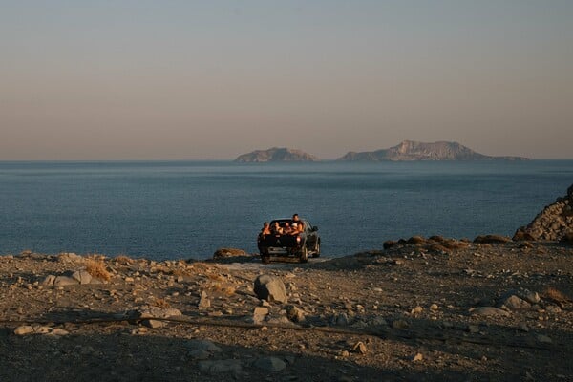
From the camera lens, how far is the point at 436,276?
2105 cm

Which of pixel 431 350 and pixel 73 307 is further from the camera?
pixel 73 307

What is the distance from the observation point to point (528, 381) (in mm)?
8867

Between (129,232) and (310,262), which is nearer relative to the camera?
(310,262)

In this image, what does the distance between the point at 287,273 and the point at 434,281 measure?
14.8ft

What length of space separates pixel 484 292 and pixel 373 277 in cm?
437

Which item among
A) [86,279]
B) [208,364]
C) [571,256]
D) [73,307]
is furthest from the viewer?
[571,256]

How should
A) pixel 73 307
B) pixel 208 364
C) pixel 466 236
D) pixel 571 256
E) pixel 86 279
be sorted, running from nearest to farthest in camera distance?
1. pixel 208 364
2. pixel 73 307
3. pixel 86 279
4. pixel 571 256
5. pixel 466 236

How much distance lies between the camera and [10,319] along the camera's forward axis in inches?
455

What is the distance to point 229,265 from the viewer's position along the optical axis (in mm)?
25641

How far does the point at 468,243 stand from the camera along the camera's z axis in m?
30.9

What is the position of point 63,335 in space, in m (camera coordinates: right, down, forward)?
(-3.60, 2.34, 10.43)

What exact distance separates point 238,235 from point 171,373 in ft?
186

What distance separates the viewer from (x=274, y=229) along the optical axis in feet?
86.3

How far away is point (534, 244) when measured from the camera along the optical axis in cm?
2925

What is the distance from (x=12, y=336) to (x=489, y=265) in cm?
1759

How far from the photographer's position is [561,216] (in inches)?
1527

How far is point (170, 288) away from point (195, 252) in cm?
3850

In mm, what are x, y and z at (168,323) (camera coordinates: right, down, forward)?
(-2076, 2329, 11367)

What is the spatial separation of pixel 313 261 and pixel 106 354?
18.5m

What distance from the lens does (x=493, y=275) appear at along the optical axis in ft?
67.9

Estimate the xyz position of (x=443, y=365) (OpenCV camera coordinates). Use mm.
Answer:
(2289, 2539, 9406)
